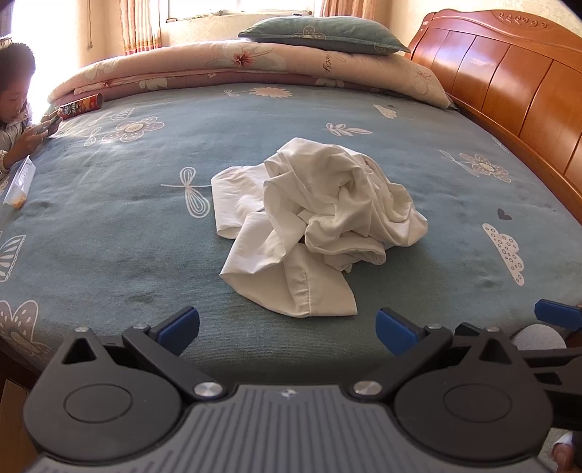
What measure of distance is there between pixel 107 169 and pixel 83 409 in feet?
1.764

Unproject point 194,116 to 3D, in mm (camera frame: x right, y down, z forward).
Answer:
(-248, -340, 625)

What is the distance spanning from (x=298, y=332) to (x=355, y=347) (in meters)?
0.057

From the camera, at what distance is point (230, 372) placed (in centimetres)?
22.3

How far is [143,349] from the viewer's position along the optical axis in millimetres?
72

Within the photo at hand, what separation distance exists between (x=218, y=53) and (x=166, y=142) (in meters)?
0.611

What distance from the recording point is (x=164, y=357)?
0.070 metres

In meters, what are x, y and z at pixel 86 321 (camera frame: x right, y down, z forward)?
(-0.221, 0.083, 0.227)

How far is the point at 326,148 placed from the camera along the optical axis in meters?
0.267

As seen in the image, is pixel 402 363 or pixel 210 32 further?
pixel 210 32

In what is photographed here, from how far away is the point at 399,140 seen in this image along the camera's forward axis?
1.942ft

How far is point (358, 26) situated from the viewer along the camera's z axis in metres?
0.842

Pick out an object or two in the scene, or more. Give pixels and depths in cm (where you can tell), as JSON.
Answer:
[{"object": "phone", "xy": [50, 124]}, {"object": "bed", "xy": [108, 226], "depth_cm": 32.9}, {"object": "folded floral quilt", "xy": [254, 69], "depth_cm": 88.7}, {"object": "person", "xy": [16, 108]}, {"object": "snack can", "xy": [82, 106], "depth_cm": 74.0}, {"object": "wooden headboard", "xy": [509, 84]}]

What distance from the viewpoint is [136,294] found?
0.263 meters

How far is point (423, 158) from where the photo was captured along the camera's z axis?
53.4cm

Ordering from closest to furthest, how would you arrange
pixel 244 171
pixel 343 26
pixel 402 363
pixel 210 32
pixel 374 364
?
pixel 402 363, pixel 374 364, pixel 244 171, pixel 343 26, pixel 210 32

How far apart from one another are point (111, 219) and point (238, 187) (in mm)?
200

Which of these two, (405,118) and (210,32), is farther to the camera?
(210,32)
